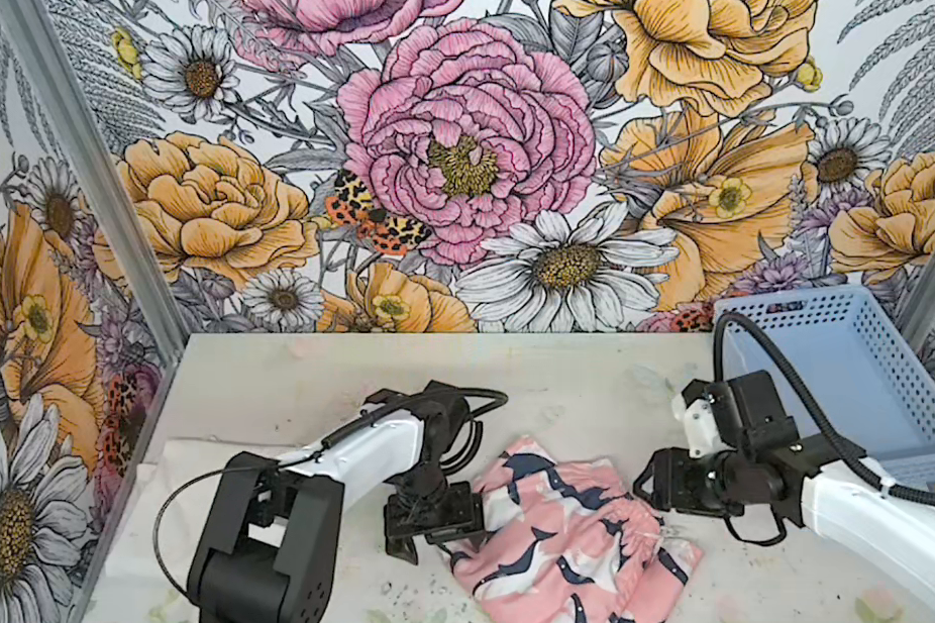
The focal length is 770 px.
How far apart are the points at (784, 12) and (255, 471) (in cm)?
78.6
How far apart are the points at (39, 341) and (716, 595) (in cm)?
88.1
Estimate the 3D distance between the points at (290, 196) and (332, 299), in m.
0.192
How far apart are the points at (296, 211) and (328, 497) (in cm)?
65.4
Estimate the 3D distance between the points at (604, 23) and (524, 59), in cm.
10.2
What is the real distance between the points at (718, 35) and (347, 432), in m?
0.652
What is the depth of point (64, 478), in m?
0.969
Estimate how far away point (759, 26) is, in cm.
90.7
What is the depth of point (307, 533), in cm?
56.5
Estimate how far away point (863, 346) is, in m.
1.211
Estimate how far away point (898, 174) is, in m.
1.056
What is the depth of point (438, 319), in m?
1.251
